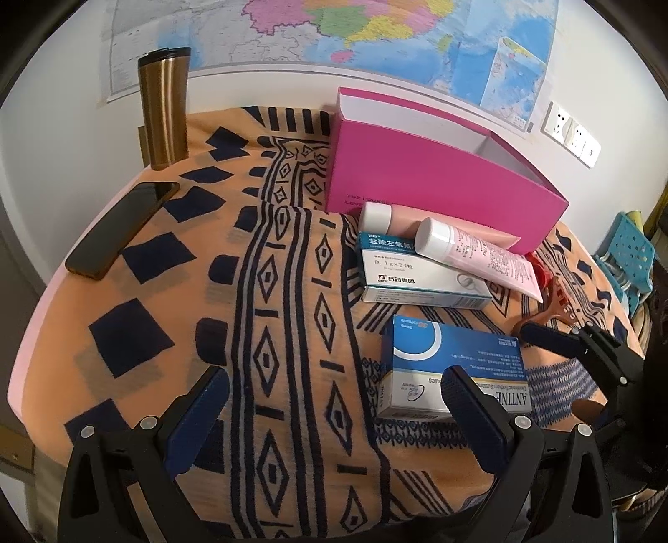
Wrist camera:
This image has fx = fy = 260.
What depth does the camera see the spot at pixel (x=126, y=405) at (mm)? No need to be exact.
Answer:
~111 mm
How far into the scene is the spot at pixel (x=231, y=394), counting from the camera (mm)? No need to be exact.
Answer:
~134 mm
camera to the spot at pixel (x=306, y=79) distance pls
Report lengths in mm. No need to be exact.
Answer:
~327 mm
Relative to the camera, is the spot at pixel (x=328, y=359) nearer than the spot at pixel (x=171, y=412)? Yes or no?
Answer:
no
